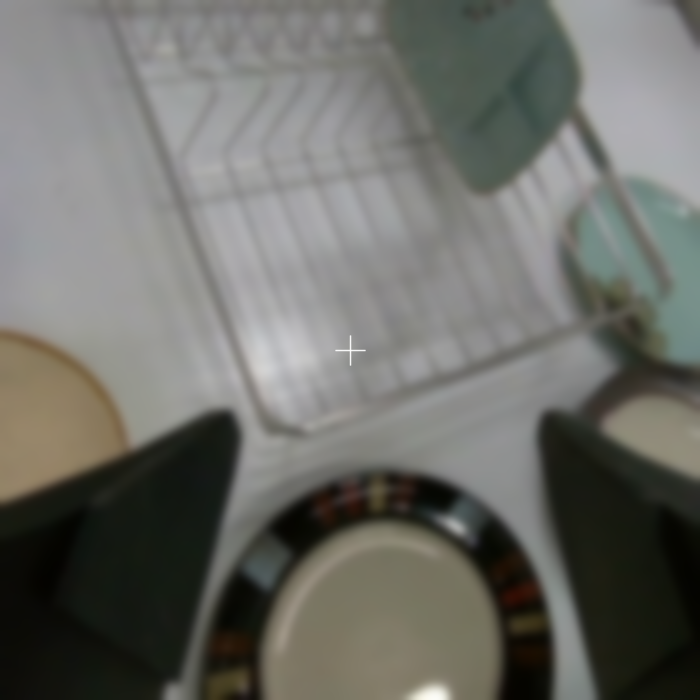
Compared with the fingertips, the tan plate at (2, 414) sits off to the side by 9 inches left.
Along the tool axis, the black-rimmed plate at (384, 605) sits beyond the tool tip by 1 inch.
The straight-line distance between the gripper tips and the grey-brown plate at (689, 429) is 17 inches.
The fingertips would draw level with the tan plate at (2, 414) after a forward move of 4 inches.
